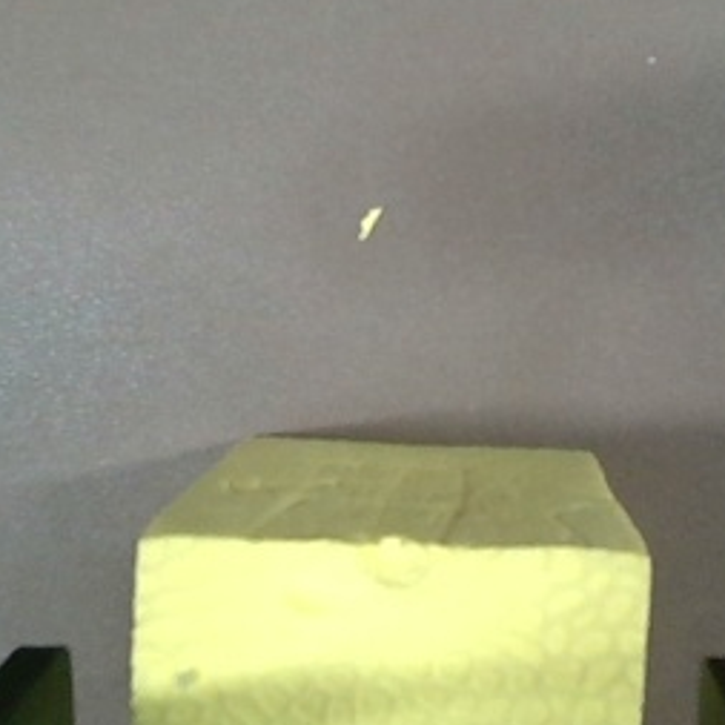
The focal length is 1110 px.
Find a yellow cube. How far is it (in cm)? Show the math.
Pixel: (391, 717)
Edge pixels: (133, 703), (640, 718)
Apparent span = √((640 - 133)² + (718 - 703)²) = 507 px
Actual span ≈ 5.9 cm
Distance = focal length × actual span / apparent span = 1110 × 5.9 / 507 = 12.9 cm
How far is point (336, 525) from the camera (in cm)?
13.5
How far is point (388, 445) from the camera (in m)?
0.186
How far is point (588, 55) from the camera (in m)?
0.187
